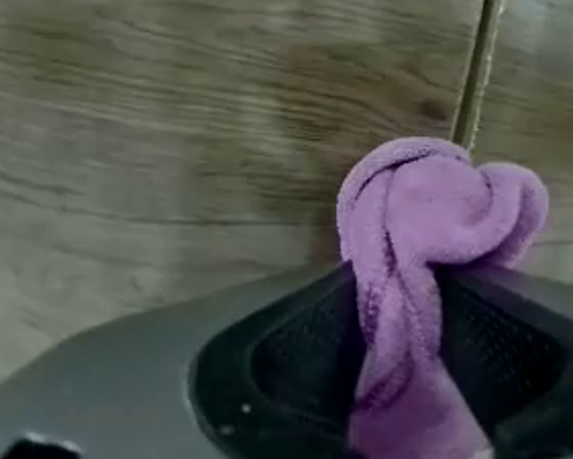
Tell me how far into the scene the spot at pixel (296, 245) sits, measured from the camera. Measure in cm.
13.5 cm
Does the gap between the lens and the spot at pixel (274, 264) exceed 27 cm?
no
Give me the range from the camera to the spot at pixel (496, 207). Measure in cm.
8.0 cm
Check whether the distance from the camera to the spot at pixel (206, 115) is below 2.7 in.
no
